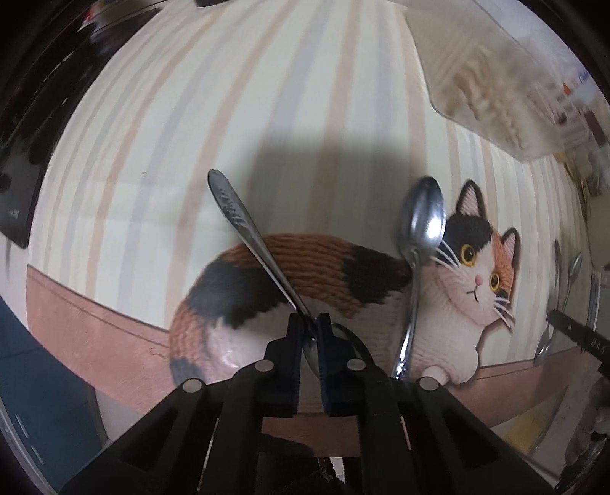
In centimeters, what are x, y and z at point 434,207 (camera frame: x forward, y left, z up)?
(12.3, -7.7, 3.1)

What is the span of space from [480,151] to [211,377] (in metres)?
0.276

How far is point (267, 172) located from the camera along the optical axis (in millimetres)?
133

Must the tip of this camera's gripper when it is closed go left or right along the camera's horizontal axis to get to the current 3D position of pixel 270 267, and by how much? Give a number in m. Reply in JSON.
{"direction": "left", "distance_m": 0.019}

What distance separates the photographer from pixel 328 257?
0.133 meters

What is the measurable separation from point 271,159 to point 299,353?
0.364ft

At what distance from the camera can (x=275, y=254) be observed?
0.427 ft

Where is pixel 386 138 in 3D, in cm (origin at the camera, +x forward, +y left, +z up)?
(14.2, -5.6, 8.4)

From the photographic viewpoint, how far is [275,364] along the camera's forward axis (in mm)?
78

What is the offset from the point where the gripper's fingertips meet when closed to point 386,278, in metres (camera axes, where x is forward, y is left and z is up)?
(0.004, -0.048, 0.023)

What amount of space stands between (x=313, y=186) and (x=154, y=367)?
15.8 cm

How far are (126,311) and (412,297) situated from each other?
0.189 m

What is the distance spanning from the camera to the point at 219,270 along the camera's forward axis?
12.7 cm

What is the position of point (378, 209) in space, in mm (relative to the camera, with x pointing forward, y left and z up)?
(138, -44, 30)

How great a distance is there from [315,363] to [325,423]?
49 millimetres

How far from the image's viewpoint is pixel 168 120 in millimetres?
130

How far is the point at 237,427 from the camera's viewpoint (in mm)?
49

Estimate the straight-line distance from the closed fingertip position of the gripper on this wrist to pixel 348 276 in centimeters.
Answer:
3.4

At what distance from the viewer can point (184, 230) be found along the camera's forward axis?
0.127 metres

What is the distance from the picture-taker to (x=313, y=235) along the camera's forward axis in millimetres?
133

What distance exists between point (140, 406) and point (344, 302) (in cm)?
17.0

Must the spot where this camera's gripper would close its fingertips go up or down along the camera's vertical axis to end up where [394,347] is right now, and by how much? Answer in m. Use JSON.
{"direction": "down", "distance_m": 0.022}
